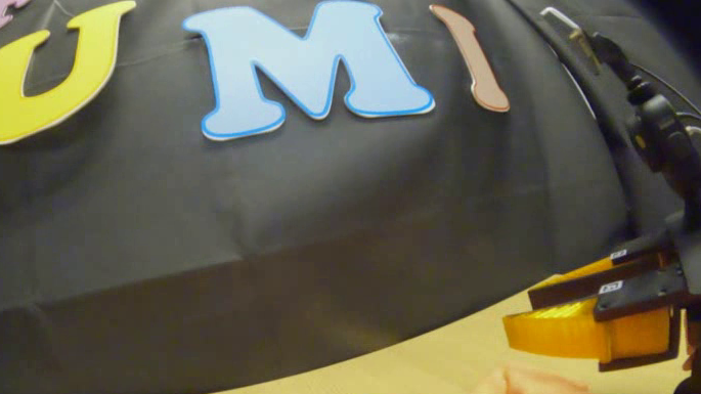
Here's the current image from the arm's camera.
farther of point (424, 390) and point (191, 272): Point (191, 272)
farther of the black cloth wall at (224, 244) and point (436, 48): Point (436, 48)
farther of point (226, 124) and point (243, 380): Point (226, 124)
